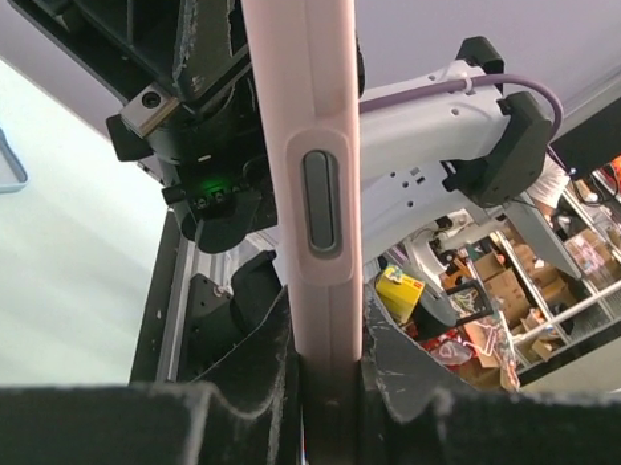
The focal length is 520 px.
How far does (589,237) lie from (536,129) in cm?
432.8

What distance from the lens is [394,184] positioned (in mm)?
464

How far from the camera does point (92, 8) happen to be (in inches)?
6.66

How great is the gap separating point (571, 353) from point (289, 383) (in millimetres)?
4672

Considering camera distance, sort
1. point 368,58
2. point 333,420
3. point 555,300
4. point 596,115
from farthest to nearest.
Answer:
point 555,300 → point 596,115 → point 368,58 → point 333,420

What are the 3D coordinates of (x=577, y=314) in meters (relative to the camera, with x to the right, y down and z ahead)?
(2.180, 0.671, 4.103)

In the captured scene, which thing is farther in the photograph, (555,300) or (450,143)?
(555,300)

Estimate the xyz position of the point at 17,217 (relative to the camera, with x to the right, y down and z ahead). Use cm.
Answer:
(-27.8, -1.4, 50.5)

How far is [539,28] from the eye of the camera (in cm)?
75.1

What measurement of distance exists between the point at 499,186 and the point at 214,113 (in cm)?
27.5

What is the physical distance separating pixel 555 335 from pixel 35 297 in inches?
171.66

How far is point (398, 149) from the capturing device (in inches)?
14.44

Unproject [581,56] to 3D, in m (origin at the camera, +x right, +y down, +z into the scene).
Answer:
(0.427, -0.278, 0.787)

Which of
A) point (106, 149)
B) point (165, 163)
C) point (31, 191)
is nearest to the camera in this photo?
point (165, 163)

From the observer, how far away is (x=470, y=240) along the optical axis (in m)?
1.539

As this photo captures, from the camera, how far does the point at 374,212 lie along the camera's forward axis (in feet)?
1.559

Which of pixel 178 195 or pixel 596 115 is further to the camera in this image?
pixel 596 115

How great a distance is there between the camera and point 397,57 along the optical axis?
757mm

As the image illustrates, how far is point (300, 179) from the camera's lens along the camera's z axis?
0.070 m

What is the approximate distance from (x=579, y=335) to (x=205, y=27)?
4603 mm

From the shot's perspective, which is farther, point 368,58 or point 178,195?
point 368,58

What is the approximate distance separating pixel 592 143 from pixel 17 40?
93.8 centimetres

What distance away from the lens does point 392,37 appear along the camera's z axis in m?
0.736
